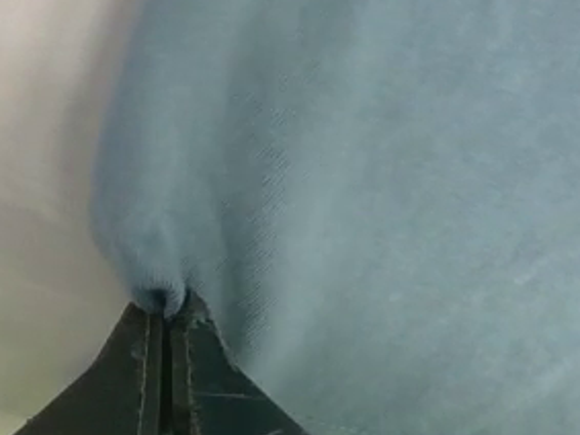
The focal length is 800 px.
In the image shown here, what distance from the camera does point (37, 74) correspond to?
112 millimetres

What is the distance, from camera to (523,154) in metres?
0.138

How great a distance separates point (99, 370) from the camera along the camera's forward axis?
0.340ft

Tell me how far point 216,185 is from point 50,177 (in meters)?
0.027

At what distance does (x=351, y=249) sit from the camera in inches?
5.70

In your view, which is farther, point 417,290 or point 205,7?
point 417,290

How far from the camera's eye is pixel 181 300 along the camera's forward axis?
140 millimetres

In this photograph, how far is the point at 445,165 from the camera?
13.7cm

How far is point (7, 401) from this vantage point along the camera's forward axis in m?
0.155

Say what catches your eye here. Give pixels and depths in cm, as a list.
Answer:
- cloth (484, 93): 12.9 cm

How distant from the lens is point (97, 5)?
10.7cm

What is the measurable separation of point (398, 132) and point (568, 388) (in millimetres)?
79

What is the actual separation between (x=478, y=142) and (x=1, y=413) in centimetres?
10.6

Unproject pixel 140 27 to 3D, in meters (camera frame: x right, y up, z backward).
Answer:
(-0.021, 0.027, -0.110)

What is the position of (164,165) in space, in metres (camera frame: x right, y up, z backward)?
(-0.020, 0.008, -0.125)

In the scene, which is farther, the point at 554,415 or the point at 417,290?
the point at 554,415

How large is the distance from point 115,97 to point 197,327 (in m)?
0.038

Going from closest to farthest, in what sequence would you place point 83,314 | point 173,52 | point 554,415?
1. point 173,52
2. point 83,314
3. point 554,415
